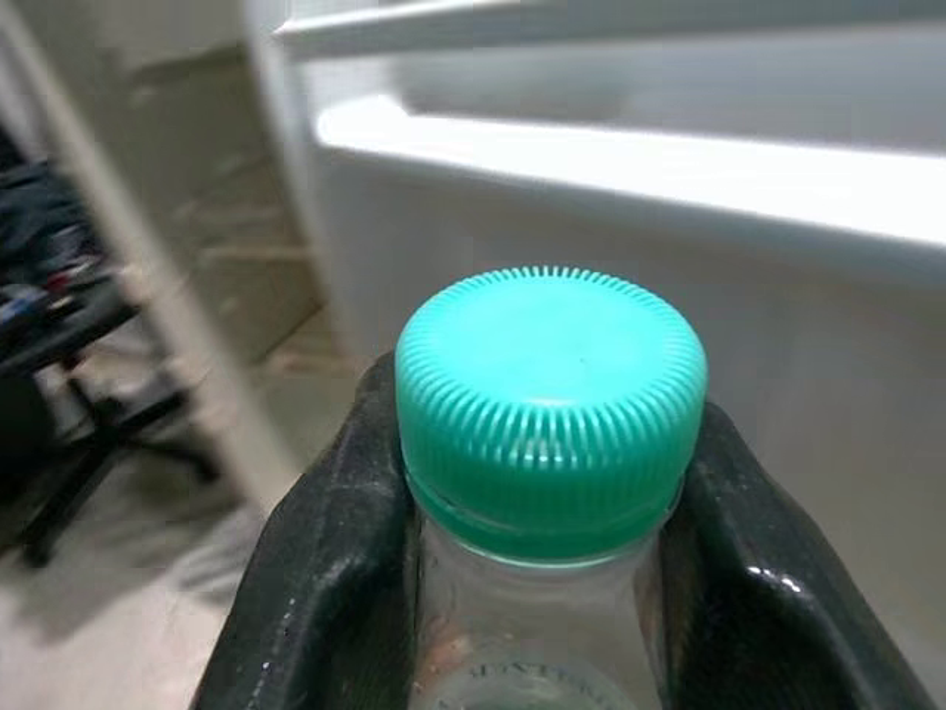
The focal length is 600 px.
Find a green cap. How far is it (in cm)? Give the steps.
Position in the image: (553, 383)
Endpoints: (398, 413), (701, 413)
Size in pixels = 701 − 398 = 303 px
Physical size ≈ 3.2 cm
Distance = focal length × physical size ÷ size in pixels = 600 × 3.2 ÷ 303 = 6.3 cm
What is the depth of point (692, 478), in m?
0.063
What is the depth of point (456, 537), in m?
0.063
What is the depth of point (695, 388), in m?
0.062
